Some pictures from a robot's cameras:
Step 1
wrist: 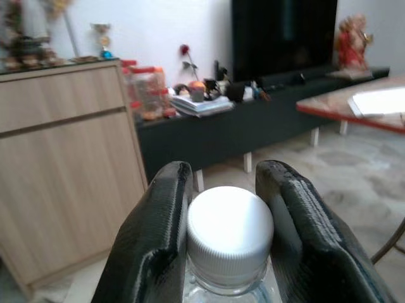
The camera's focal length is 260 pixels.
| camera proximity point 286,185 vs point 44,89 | Point 286,185. |
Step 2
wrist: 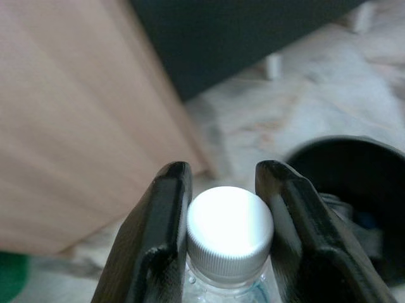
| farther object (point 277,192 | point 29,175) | Point 29,175. |
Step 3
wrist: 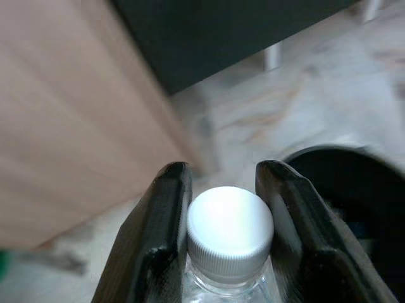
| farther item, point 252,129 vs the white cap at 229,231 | Point 252,129. |
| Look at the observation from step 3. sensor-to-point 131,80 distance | 38.5 cm. |
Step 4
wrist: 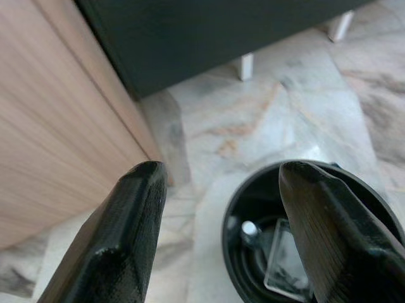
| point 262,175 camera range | 46.5 cm. |
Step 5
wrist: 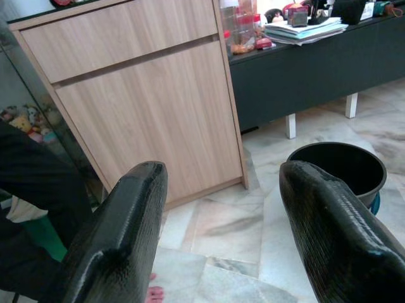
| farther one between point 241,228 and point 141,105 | Point 241,228. |
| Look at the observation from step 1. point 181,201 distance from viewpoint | 7.1 cm. |
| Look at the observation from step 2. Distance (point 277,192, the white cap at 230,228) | 1.7 cm. |
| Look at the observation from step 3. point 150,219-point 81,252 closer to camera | Point 150,219. |
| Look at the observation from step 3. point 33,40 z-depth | 28.7 cm. |
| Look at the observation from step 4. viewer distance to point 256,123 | 82.4 cm. |
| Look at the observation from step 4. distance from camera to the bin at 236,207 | 46.3 cm. |
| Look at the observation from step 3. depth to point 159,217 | 6.2 cm. |
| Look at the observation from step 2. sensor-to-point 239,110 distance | 92.3 cm. |
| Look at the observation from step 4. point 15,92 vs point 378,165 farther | Point 378,165. |
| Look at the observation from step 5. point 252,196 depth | 112.5 cm. |
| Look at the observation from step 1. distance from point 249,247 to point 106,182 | 102.3 cm. |
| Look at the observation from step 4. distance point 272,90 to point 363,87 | 29.5 cm. |
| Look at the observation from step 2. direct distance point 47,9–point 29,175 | 30.9 cm. |
